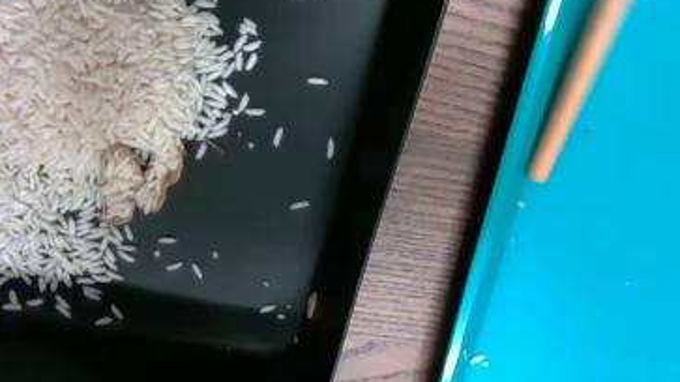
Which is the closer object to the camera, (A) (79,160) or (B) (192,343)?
(A) (79,160)

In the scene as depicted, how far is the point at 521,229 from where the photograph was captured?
0.744 feet

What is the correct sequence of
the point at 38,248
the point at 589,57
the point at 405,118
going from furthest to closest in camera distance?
the point at 38,248, the point at 589,57, the point at 405,118

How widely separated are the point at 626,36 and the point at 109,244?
0.193m

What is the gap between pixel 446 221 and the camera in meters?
0.228

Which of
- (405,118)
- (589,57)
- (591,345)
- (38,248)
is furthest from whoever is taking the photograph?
(591,345)

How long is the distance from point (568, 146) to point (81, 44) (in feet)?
0.540

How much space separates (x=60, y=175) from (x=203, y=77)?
0.059 m

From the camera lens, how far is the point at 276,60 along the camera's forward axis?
7.88 inches

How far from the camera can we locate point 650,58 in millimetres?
203

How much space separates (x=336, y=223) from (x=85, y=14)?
10.3 cm

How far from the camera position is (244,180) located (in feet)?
0.707

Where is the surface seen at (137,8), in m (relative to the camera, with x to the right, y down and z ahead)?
(-0.060, -0.055, 0.191)

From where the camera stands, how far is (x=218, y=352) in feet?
0.788

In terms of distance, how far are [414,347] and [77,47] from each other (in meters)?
0.165

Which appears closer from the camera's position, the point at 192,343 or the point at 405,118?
the point at 405,118

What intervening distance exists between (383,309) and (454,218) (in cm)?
4.8

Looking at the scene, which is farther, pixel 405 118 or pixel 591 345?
pixel 591 345

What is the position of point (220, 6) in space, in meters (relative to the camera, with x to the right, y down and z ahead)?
(-0.036, -0.057, 0.194)

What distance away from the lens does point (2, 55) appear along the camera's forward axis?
193 mm

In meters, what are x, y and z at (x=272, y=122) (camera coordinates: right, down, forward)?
(-0.022, -0.023, 0.208)

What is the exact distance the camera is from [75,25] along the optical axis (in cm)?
19.1

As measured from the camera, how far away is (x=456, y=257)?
23.4 centimetres
